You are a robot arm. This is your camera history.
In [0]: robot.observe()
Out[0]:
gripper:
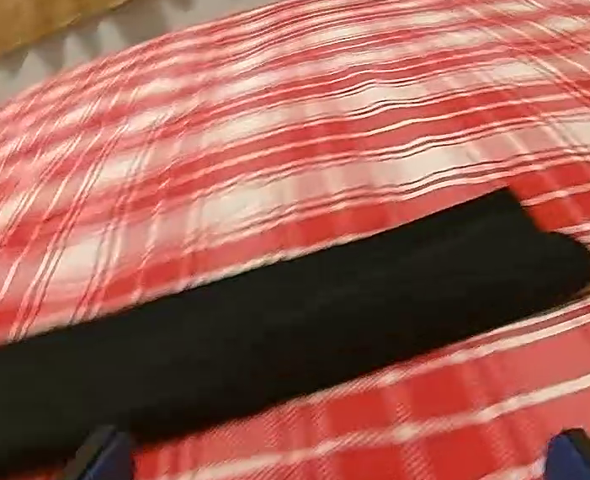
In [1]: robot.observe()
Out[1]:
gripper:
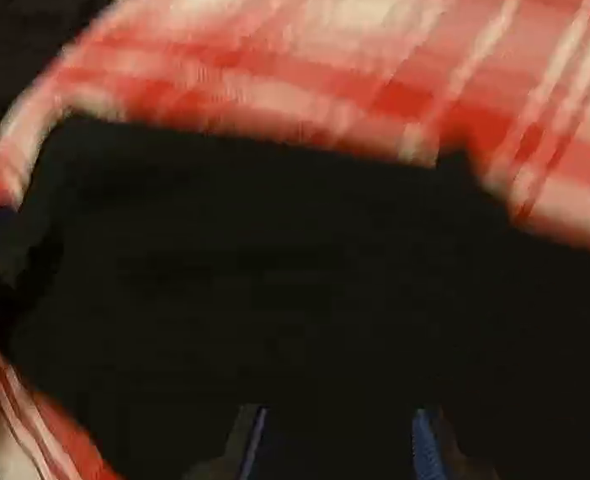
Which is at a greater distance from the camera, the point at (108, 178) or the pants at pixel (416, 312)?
point at (108, 178)
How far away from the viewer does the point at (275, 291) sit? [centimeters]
17.8
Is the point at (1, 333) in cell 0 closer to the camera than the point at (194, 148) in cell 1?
No.
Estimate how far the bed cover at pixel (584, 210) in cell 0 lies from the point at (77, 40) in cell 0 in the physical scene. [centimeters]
224.4
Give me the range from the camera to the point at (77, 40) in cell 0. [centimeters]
203.3
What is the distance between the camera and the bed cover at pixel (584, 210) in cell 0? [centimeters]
33.9
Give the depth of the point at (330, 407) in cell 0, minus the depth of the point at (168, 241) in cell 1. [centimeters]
4.6
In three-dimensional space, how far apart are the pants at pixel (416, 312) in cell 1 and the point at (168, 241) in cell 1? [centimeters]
11.5
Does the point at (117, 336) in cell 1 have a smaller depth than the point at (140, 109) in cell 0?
Yes.
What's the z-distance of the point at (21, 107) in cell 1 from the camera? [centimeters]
42.8
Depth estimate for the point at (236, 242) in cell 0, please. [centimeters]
40.9
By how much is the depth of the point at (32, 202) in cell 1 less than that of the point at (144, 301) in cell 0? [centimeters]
9.5
